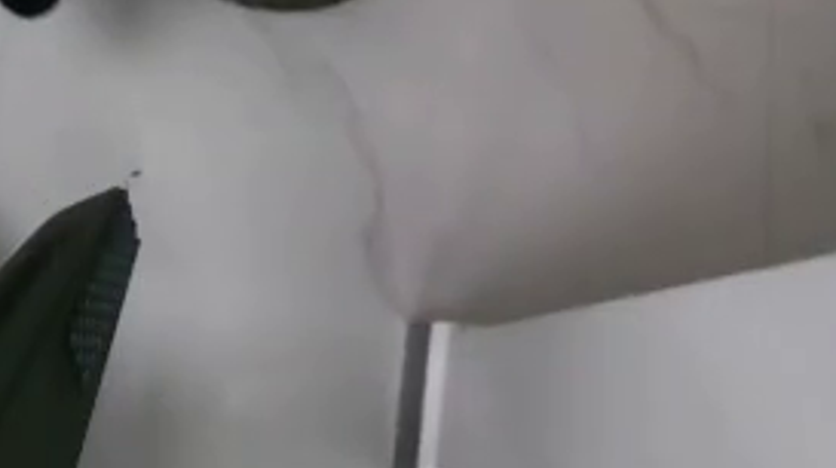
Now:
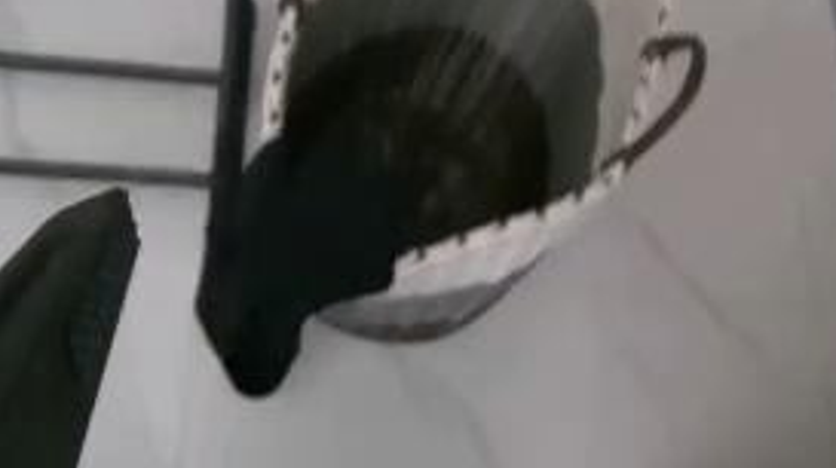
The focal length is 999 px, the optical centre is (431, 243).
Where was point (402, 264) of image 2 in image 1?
out of view
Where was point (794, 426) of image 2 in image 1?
[723, 149]
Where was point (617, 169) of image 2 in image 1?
out of view
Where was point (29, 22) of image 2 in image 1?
out of view
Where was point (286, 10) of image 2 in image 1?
out of view
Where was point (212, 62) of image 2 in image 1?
out of view
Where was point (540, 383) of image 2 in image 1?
[435, 73]
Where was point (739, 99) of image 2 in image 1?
out of view
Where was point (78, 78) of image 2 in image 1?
out of view
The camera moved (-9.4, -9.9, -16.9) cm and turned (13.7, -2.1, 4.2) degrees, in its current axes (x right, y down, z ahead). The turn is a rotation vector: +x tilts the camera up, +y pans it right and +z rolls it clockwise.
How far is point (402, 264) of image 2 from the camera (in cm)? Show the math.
Match in image 1: out of view, so can't triangulate
Estimated depth ≈ 74.8 cm
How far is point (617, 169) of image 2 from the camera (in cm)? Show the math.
Match in image 1: out of view, so can't triangulate
Estimated depth ≈ 80.1 cm
